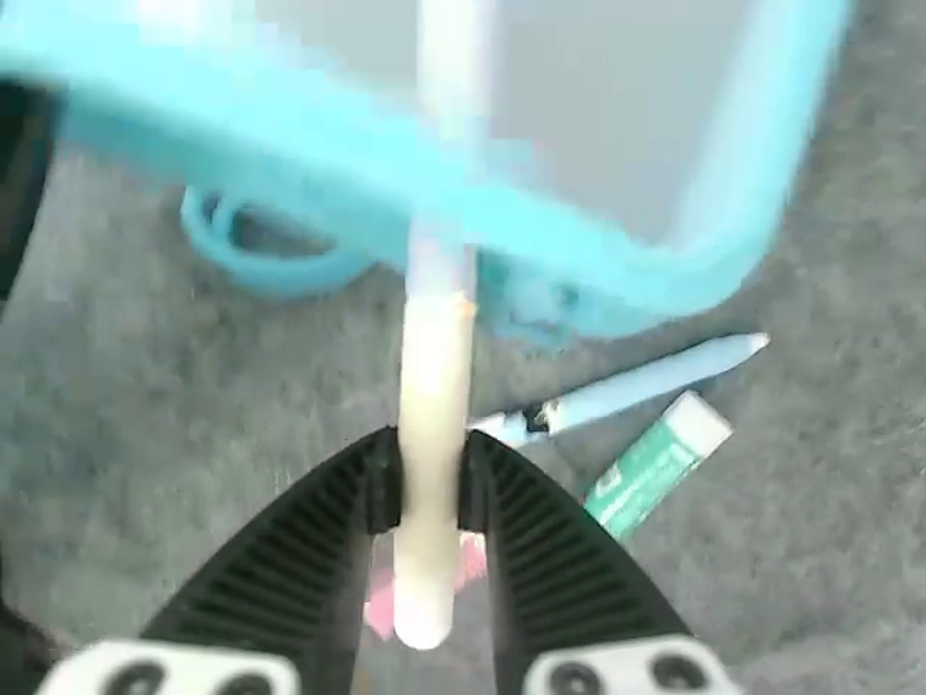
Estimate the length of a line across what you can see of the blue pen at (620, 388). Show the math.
Actual span ~ 1.3 cm
Edges: (616, 375), (628, 409)
Span in the image = sqrt((628 - 616)**2 + (409 - 375)**2) = 36 px
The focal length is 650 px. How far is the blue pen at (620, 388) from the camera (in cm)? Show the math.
Distance from the camera = focal length * actual span / span in the image = 650 * 1.3 / 36 = 23.5 cm
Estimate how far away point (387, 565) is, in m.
0.241
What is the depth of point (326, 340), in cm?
21.5
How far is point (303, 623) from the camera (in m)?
0.084
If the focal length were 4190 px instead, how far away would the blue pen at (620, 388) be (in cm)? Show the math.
Distance from the camera = focal length * actual span / span in the image = 4190 * 1.3 / 36 = 151.3 cm
